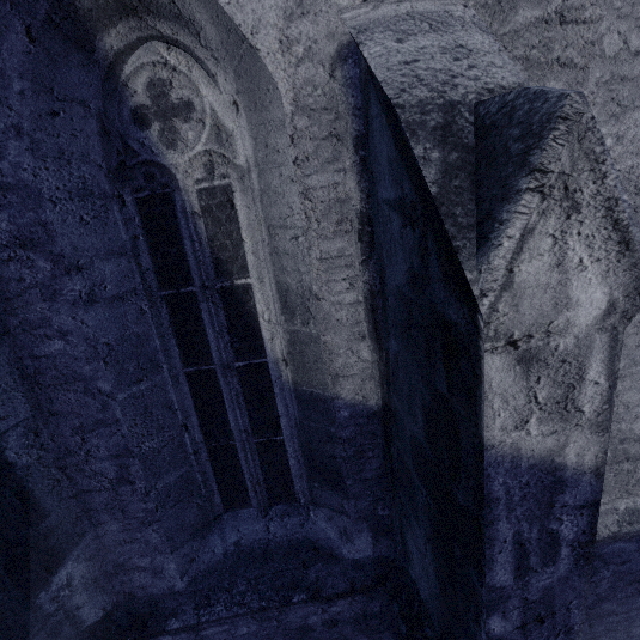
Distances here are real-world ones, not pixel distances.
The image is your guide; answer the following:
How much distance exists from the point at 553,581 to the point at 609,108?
249 centimetres

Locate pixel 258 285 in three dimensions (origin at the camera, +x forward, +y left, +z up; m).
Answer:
(2.57, 0.41, 0.23)

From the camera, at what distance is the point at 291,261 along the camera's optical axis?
2.37 metres

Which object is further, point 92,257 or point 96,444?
point 96,444

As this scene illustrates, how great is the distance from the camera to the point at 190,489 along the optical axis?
2.93 metres

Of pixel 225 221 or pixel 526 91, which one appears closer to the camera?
pixel 526 91

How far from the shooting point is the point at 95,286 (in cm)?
229

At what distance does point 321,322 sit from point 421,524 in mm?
1387

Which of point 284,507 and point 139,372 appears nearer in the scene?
point 139,372

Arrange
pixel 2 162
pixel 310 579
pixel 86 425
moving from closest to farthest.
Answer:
pixel 2 162, pixel 86 425, pixel 310 579

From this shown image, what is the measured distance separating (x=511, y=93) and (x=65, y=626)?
3.82 m

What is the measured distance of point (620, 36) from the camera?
2083 millimetres

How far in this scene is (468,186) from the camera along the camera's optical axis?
134cm

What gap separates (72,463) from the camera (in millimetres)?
2565

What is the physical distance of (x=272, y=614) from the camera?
2.92 metres

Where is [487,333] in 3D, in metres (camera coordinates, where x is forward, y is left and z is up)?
(1.21, -0.53, -0.04)

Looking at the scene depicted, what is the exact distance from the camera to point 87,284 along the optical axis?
7.41ft

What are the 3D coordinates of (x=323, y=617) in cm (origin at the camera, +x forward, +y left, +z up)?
(299, -3, -235)

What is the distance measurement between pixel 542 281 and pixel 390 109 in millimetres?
968

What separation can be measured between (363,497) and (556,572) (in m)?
1.47

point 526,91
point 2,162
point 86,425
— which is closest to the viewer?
point 526,91

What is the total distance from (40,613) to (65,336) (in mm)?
1746

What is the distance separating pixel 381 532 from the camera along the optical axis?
9.87 feet
